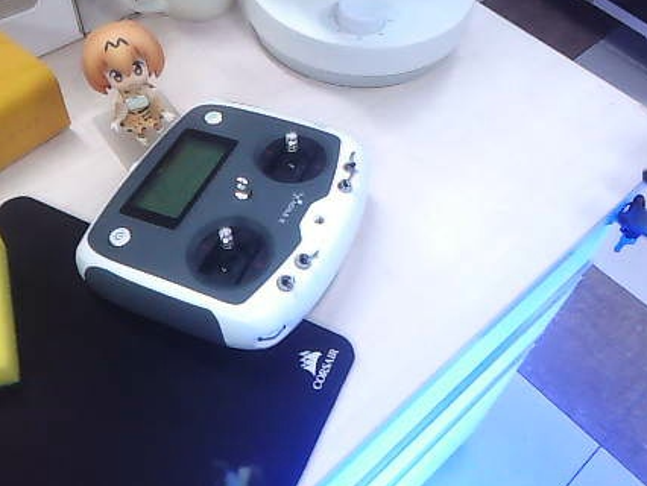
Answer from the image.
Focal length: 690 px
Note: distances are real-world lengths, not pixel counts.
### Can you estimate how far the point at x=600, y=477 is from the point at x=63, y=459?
104.7 cm.

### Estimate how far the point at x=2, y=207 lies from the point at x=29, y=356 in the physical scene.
12.3 cm.

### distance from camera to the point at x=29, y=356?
42.5 cm.

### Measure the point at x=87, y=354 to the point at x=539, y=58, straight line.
45.8 cm.

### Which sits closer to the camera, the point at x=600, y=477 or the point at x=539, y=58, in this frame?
The point at x=539, y=58.

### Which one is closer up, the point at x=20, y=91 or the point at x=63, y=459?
The point at x=63, y=459.

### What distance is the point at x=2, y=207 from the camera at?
48.7 cm.

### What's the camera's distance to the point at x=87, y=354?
42.9 cm.

